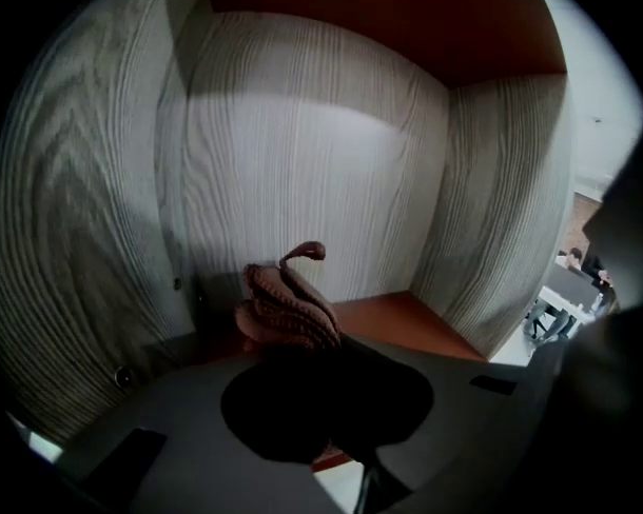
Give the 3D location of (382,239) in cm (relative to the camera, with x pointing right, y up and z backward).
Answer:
(6.3, 1.8, -15.9)

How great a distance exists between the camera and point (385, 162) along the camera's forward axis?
0.12 meters

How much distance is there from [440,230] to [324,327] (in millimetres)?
167

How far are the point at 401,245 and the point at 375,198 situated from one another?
0.07 meters

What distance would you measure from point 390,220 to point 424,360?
0.13 metres

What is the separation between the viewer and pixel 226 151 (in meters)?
0.09

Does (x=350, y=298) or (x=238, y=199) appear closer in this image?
(x=238, y=199)

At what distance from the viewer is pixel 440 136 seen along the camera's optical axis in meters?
0.13

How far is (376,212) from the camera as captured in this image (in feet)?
0.47

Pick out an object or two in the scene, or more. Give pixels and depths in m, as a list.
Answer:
- orange shelf board (401, 317): 0.155 m
- crumpled reddish-brown cloth (288, 301): 0.087 m

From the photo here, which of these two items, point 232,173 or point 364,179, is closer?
point 232,173

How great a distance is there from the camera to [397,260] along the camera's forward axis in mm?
177

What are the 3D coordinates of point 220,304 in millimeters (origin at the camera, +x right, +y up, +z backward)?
(-95, -45, -134)

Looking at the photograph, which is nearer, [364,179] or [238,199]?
[238,199]

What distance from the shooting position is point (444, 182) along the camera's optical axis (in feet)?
0.46

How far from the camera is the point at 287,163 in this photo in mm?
106

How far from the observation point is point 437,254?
0.16 meters

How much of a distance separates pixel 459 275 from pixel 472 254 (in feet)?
0.09
